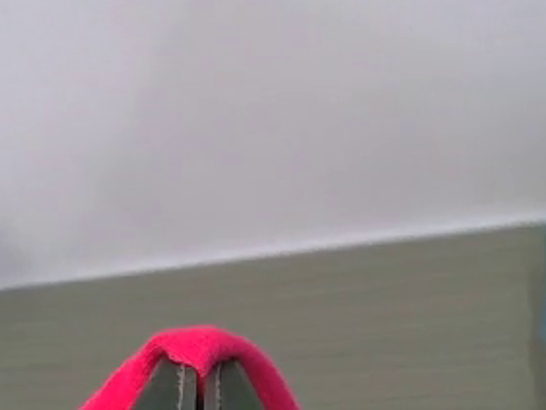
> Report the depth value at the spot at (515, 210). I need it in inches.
34.4 inches
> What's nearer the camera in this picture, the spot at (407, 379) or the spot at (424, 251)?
the spot at (407, 379)
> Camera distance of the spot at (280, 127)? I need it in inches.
33.9 inches
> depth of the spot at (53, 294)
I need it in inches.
41.8 inches
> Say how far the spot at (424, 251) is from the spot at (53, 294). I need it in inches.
20.6 inches
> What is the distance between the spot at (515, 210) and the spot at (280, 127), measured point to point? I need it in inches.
11.0 inches
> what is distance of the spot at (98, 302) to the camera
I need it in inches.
39.9 inches
